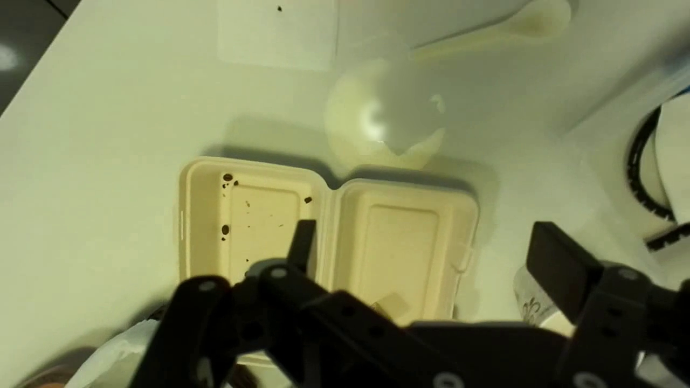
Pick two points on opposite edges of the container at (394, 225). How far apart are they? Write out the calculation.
Actual size ≈ 30.7 cm
Edge pixels: (179, 222), (467, 262)
Size in the image = √((467 − 179)² + (262 − 222)²) = 291 px
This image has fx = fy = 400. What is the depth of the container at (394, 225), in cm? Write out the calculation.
Depth = focal length × actual size / size in the image = 400 × 30.7 / 291 = 42.2 cm
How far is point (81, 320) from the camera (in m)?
0.551
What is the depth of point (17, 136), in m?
0.478
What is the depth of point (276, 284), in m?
0.110
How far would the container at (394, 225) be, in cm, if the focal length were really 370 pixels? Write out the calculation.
Depth = focal length × actual size / size in the image = 370 × 30.7 / 291 = 39.0 cm
